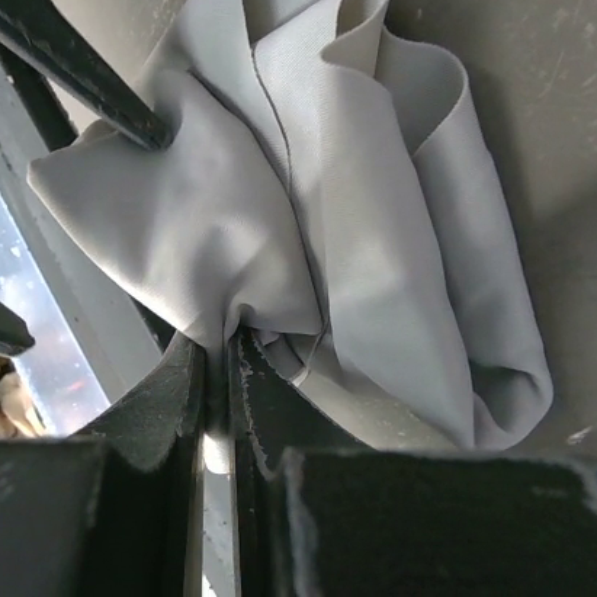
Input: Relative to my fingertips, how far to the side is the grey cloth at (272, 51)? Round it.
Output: To be in line with the grey cloth, the fingertips should slide 1 cm to the right.
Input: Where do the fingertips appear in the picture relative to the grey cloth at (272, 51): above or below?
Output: The fingertips appear below the grey cloth at (272, 51) in the picture.
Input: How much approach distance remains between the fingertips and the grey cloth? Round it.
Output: The axial distance from the jaws to the grey cloth is 1 cm.
